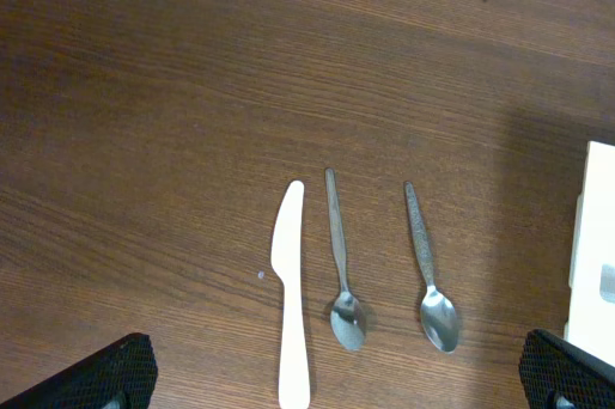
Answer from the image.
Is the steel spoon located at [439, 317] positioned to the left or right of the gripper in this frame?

Looks like right.

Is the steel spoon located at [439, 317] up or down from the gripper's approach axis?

To aim directly at the steel spoon located at [439, 317], the end effector must shift, in its own frame, down.

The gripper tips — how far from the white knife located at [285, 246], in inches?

About 8.4 inches straight-line.

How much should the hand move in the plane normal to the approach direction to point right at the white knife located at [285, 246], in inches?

The gripper should go 1.7 inches to the left and 3.3 inches down.

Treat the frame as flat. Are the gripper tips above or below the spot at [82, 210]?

In the frame, the gripper tips are below the spot at [82, 210].

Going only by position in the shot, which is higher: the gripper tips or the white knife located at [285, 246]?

In the shot, the white knife located at [285, 246] appears higher than the gripper tips.

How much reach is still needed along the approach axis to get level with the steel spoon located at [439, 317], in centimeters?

Close to 16.3 centimeters.

